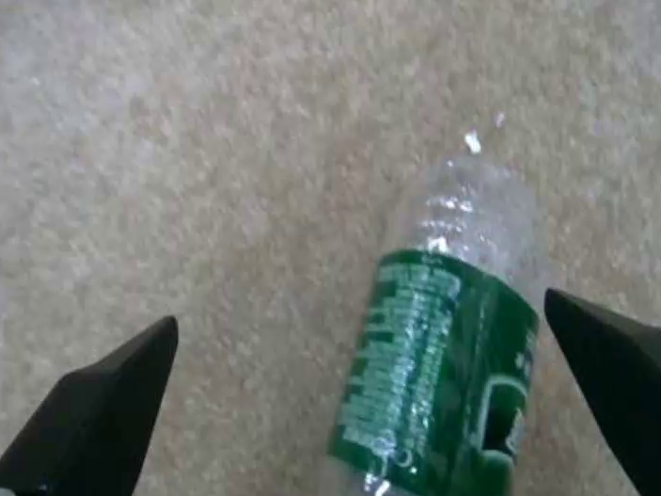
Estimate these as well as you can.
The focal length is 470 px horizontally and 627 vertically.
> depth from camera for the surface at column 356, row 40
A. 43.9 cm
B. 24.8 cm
B. 24.8 cm
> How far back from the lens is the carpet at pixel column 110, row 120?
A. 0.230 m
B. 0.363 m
A. 0.230 m
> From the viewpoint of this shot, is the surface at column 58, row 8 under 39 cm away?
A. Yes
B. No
A. Yes
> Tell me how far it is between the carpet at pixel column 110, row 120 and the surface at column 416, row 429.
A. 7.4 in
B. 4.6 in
A. 7.4 in
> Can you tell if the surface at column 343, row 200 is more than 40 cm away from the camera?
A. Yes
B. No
B. No
